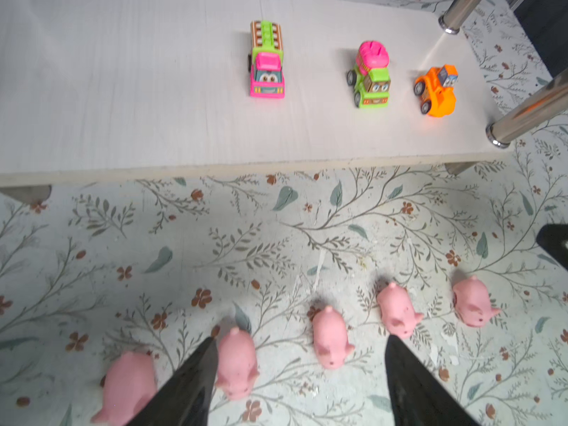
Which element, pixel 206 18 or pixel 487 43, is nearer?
pixel 206 18

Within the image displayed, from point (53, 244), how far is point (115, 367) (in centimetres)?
11.5

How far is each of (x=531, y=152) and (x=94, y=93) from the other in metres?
0.553

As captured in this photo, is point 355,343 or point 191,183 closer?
point 355,343

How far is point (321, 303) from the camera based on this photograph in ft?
0.765

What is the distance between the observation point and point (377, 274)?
0.250m

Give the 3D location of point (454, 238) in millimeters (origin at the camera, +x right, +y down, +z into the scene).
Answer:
(210, 29, 278)

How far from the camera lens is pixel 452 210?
28.9cm

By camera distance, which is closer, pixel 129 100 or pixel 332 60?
pixel 129 100

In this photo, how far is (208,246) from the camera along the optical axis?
0.770 ft

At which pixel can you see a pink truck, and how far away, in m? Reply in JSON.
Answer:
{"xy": [266, 70], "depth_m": 0.192}

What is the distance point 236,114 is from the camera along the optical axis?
0.678 feet

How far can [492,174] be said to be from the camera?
1.043 ft

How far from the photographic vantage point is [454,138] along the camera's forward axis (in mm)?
239

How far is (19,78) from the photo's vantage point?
18.8 centimetres

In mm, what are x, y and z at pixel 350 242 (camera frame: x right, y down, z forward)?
(74, 30, 257)

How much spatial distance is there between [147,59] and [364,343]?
0.309m

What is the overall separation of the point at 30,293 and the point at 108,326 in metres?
0.064
